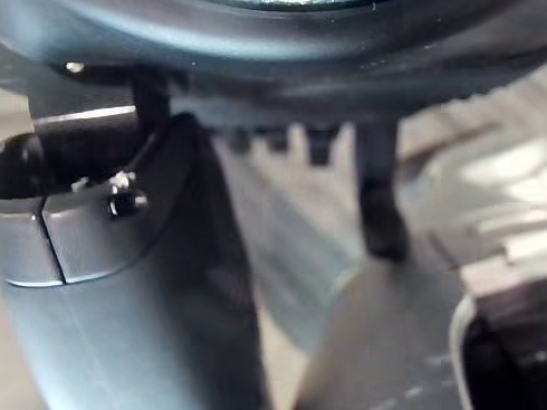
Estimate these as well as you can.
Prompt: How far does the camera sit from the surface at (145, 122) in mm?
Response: 56

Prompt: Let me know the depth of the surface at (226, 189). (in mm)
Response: 72

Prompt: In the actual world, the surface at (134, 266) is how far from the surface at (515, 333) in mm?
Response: 126

